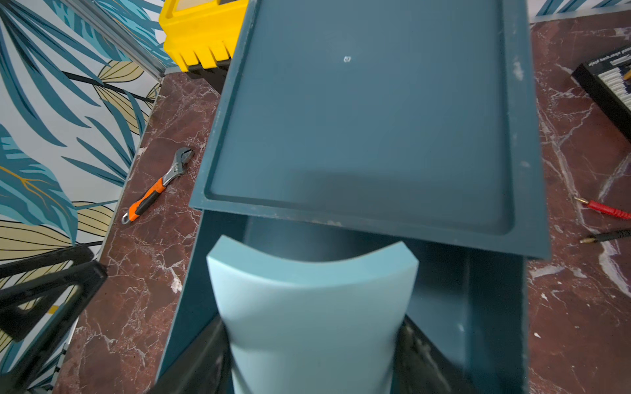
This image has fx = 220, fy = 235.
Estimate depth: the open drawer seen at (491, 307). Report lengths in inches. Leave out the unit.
4.6
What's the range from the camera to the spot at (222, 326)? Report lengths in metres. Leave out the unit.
0.084
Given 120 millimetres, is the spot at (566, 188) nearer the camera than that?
No
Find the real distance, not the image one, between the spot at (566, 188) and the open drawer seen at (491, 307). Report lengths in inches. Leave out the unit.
10.8
